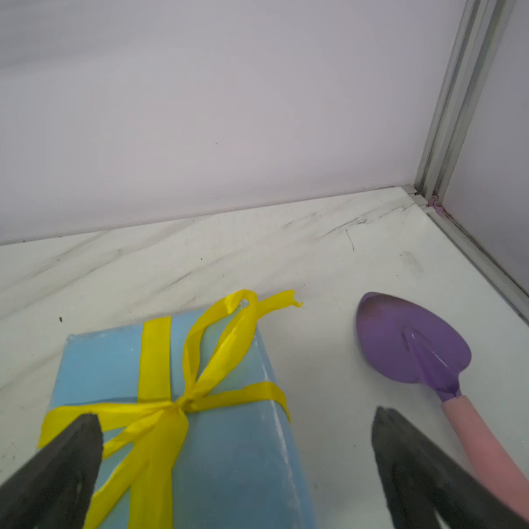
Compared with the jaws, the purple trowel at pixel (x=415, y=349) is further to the right in the image.
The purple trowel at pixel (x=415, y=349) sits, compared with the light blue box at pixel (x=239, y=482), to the right in the photo.
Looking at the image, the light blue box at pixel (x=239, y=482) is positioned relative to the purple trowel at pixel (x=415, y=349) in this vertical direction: down.
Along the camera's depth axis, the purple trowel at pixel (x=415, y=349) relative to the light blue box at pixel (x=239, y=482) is farther.
